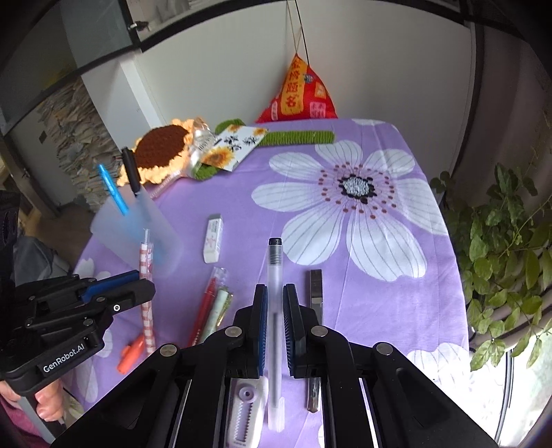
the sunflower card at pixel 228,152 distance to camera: 31 centimeters
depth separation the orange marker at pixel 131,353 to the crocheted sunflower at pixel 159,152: 16 centimeters
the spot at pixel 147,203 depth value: 19 centimeters
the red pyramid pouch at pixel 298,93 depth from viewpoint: 40 centimeters
